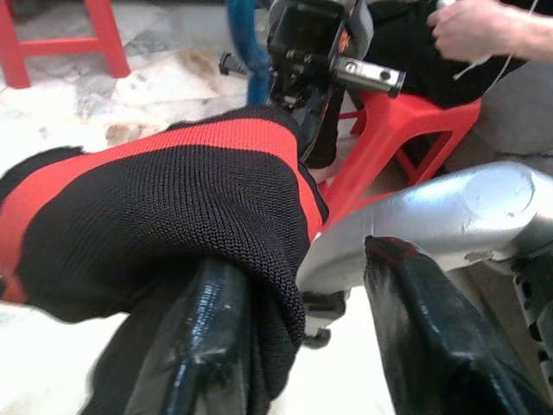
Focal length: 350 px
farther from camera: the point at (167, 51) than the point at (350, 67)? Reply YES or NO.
YES

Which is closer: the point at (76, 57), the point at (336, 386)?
The point at (336, 386)

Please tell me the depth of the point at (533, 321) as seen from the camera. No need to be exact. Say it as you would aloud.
Twenty-seven centimetres

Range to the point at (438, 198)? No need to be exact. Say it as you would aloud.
Thirty-two centimetres

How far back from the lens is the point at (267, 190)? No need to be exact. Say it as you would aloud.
Nine centimetres

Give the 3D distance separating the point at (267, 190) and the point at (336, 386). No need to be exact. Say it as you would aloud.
Eighty-eight centimetres

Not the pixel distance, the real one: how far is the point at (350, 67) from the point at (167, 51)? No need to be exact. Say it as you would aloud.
One hundred fifteen centimetres

